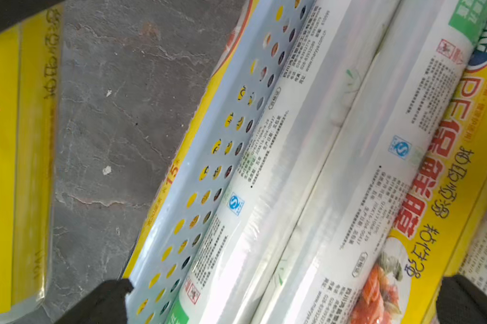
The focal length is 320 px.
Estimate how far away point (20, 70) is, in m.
0.12
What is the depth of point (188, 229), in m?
0.18
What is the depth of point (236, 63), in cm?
15.9
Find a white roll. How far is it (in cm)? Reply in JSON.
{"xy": [419, 63], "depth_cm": 17.2}
